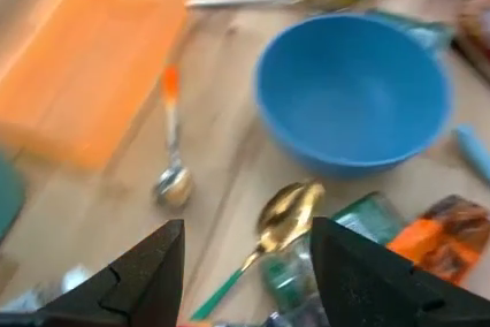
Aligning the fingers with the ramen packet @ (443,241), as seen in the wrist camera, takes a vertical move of 3.3 in down.
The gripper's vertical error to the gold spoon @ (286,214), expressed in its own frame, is 3.1 in down.
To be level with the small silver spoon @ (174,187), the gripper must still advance 7.8 in.
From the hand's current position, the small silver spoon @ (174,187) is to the left.
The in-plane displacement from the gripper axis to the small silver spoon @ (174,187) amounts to 1.8 in to the left and 2.7 in down.
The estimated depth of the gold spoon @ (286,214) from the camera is 11.4 in.
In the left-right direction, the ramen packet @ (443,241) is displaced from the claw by 6.0 in to the right.
